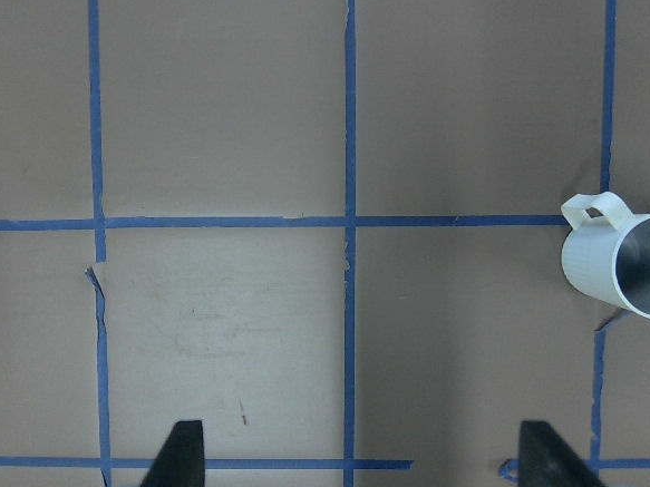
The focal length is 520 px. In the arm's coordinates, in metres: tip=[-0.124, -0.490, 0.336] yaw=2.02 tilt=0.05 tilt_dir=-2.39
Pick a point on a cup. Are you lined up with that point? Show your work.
Cup: pixel (615, 251)
Spot straight below the gripper: (335, 287)
Gap right in the image ≈ 0.215 m
Gap up in the image ≈ 0.038 m
Image right, in the arm's axes = (cos(yaw), sin(yaw)) = (cos(2.02), sin(2.02)) = (-0.434, 0.901)
Image up, in the arm's axes = (-sin(yaw), cos(yaw)) = (-0.901, -0.434)
Move = gap right × image right + gap up × image up = 0.215 × (-0.434, 0.901) + 0.038 × (-0.901, -0.434) = (-0.128, 0.177) m
Target = tip + move = (-0.124, -0.490) + (-0.128, 0.177) = (-0.252, -0.313) m
Length of the move = √((-0.128)² + 0.177²) = 0.218 m
Lined up (within 0.02 m)? 0.218 ≥ 0.02, so no
